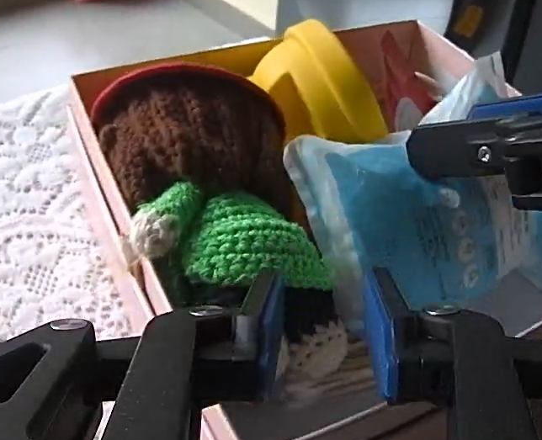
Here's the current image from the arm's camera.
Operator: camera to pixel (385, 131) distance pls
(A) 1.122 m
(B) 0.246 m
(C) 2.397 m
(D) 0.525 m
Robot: (B) 0.246 m
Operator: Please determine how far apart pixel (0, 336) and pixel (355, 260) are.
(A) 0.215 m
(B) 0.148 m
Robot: (B) 0.148 m
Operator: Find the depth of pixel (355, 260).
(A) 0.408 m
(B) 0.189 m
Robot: (B) 0.189 m
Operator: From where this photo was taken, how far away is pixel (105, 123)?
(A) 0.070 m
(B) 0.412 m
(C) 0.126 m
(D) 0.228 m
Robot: (D) 0.228 m
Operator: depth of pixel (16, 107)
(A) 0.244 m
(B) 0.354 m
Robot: (B) 0.354 m
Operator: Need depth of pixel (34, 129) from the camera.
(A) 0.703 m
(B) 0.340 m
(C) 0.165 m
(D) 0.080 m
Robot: (B) 0.340 m
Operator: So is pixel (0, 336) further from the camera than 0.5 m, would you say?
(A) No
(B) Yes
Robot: (A) No
